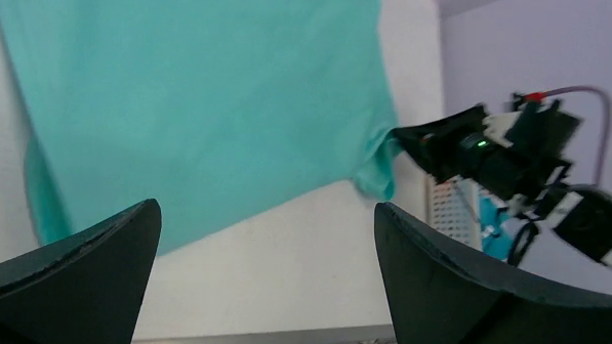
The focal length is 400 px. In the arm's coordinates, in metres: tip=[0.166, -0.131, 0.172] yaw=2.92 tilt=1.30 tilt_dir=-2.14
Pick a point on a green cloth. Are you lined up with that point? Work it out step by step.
Green cloth: pixel (196, 59)
Spot straight below the gripper: (77, 228)
Gap right in the picture: about 0.076 m
Gap up in the picture: about 0.145 m
Picture right, in the arm's axes = (cos(yaw), sin(yaw)) = (cos(2.92), sin(2.92)) = (-0.976, 0.220)
Picture up, in the arm's axes = (-sin(yaw), cos(yaw)) = (-0.220, -0.976)
Move = gap right * picture right + gap up * picture up = 0.076 * (-0.976, 0.220) + 0.145 * (-0.220, -0.976) = (-0.106, -0.125) m
New position = tip + move = (0.166, -0.131) + (-0.106, -0.125) = (0.060, -0.256) m
Distance to move = sqrt((-0.106)^2 + (-0.125)^2) = 0.164 m
Lined up (within 0.02 m)? 0.164 >= 0.02, so no
